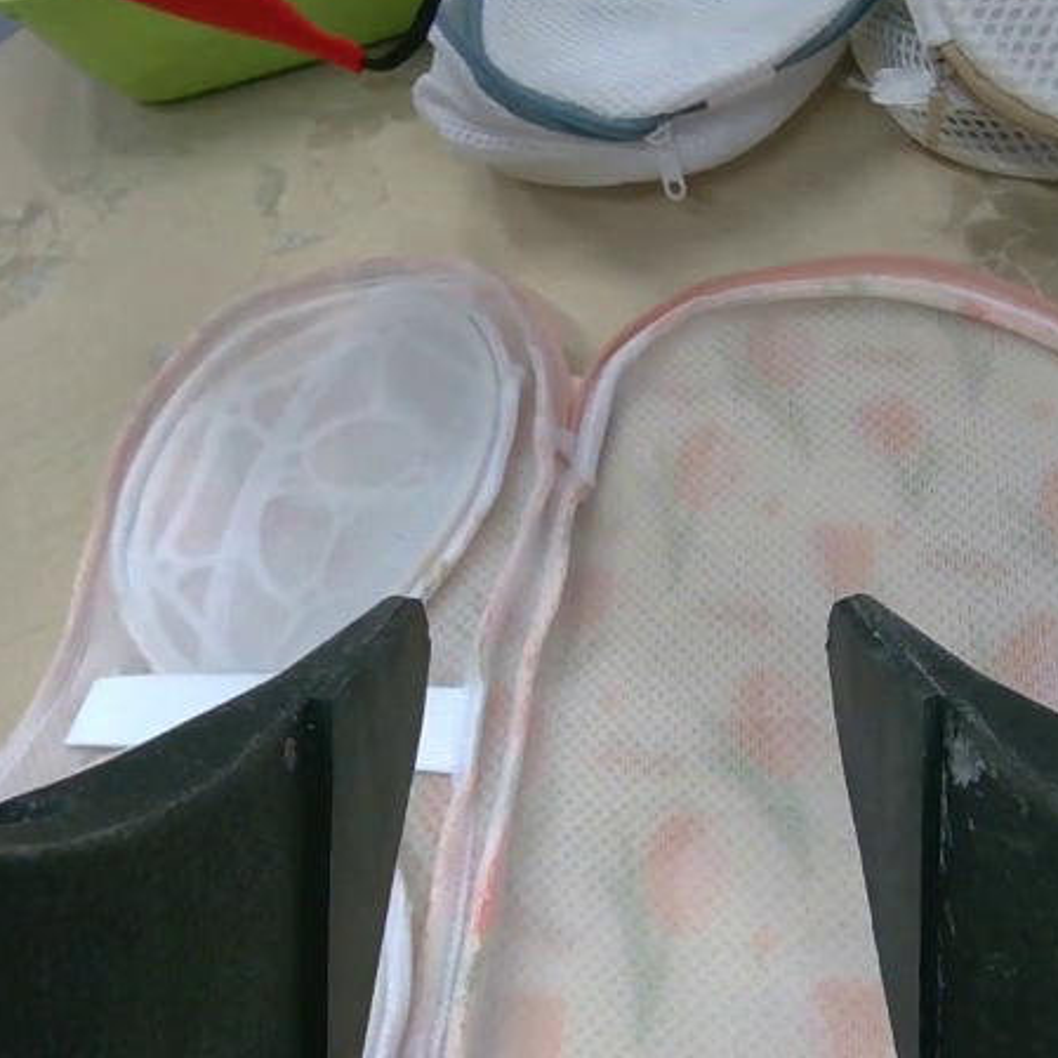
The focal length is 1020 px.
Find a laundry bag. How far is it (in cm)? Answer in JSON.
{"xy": [635, 45], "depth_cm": 35.7}
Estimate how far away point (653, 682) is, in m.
0.281
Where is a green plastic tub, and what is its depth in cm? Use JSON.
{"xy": [156, 43], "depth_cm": 45.6}
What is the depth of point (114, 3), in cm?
42.8
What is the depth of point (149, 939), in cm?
6.4
